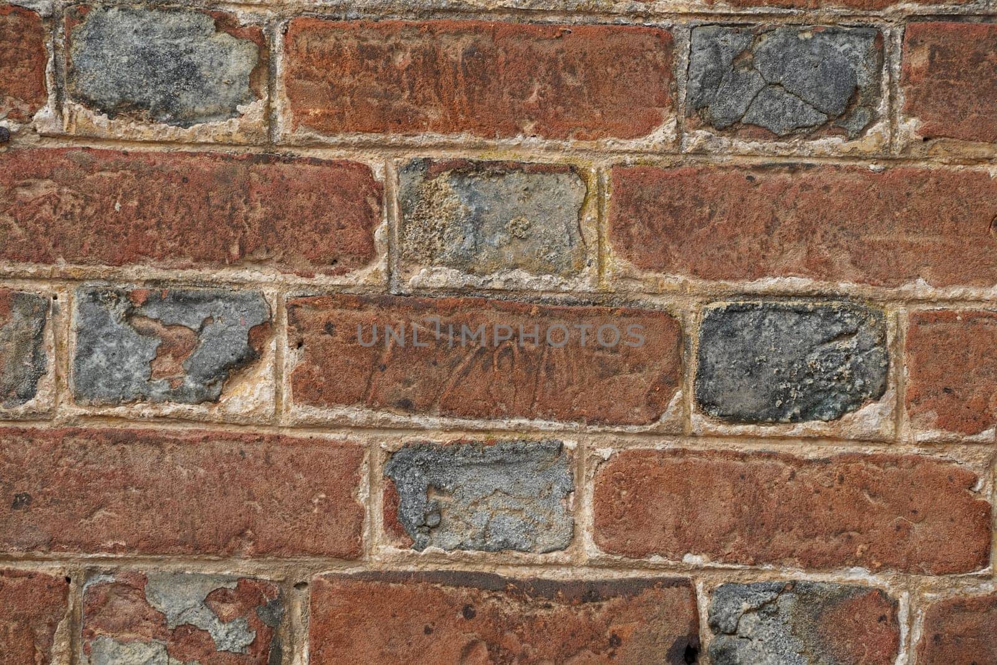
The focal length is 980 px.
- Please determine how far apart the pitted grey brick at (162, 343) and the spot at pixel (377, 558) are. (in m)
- 0.166 m
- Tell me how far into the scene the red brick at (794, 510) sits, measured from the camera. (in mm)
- 536 mm
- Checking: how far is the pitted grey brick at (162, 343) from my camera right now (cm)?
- 53.5 cm
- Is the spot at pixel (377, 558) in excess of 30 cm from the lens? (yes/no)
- yes
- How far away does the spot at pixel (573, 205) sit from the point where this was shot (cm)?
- 53.8 cm
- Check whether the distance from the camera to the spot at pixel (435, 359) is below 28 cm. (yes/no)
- no
